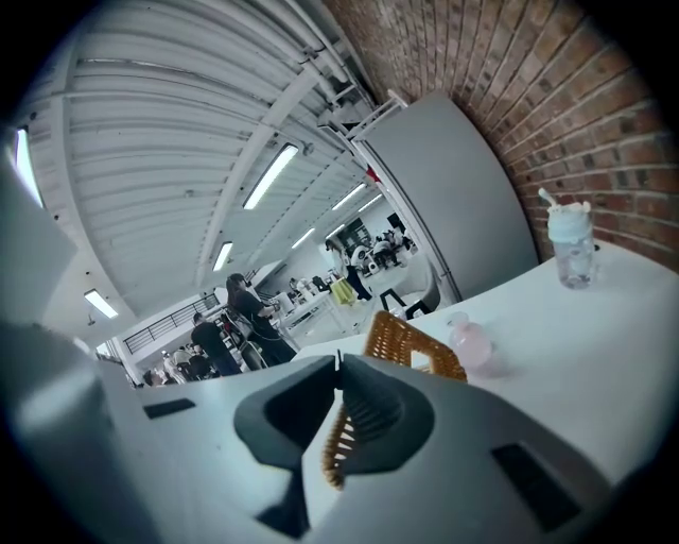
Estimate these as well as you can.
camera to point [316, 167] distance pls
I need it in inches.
116.2 in.

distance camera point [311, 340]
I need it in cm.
309.0 cm.

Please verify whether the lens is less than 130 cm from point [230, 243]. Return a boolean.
False

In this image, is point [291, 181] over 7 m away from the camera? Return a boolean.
False

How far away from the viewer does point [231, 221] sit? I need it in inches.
110.3 in.

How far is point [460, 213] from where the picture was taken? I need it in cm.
63.6 cm.

